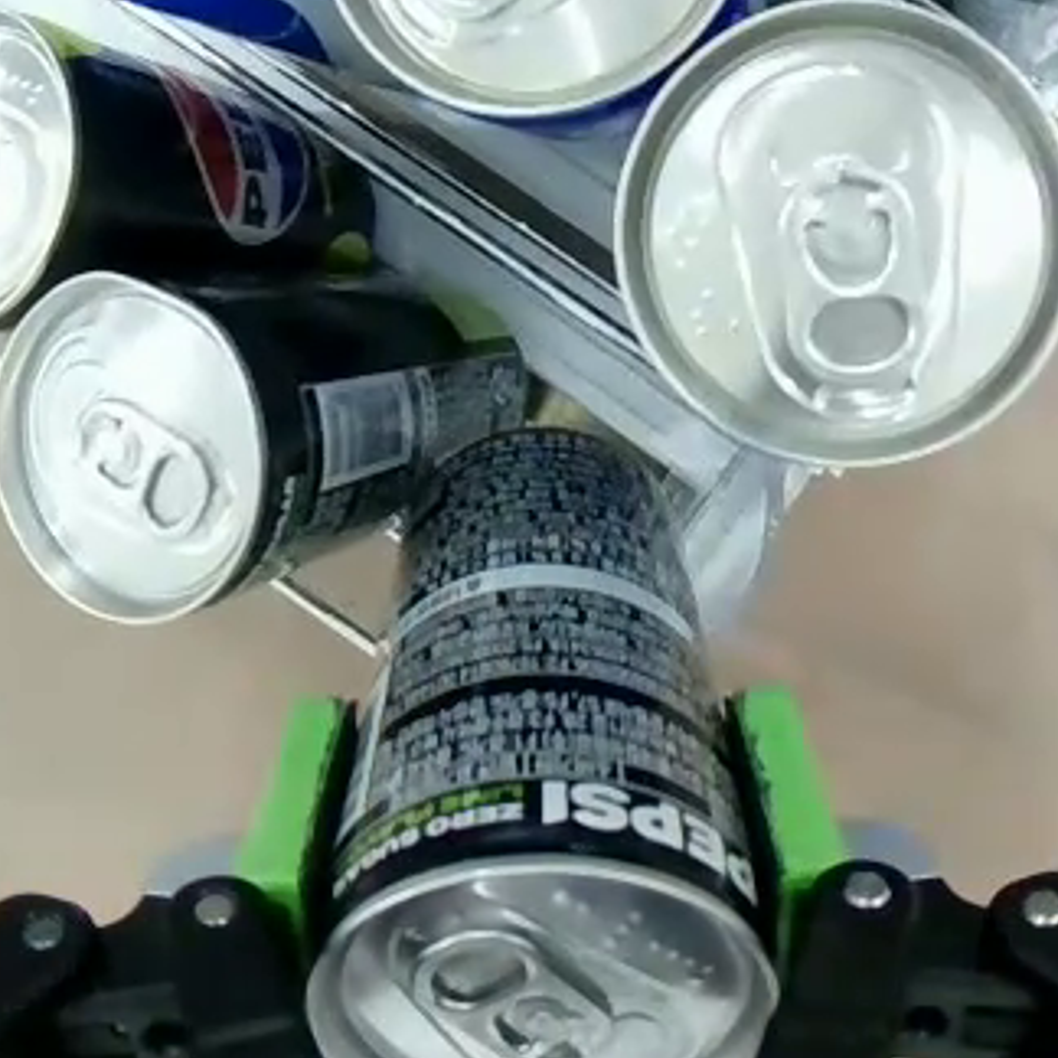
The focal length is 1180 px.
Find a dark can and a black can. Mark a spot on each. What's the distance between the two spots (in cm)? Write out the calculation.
Dark can: at (546, 951), depth ≈ 10.5 cm
Black can: at (191, 435), depth ≈ 15.3 cm
Gap across the image ≈ 6.8 cm
Depth gap = 15.3 - 10.5 = 4.8 cm
Distance = √(gap across the image² + depth gap²) = √(6.8² + 4.8²) = 8.3 cm
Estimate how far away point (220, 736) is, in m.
0.316
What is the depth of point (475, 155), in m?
0.271
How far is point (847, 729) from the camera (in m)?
0.277
